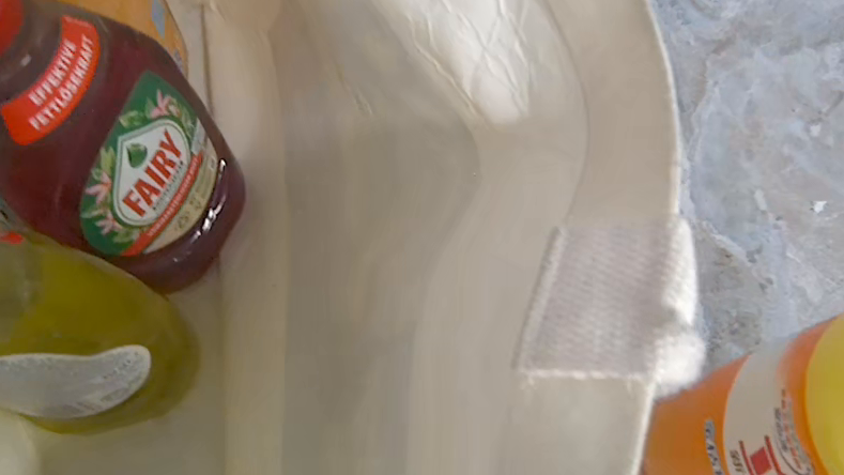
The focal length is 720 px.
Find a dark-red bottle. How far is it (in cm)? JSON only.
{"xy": [105, 156], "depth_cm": 27.1}
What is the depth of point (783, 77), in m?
0.403
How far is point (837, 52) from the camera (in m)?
0.407
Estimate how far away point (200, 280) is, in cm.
36.6
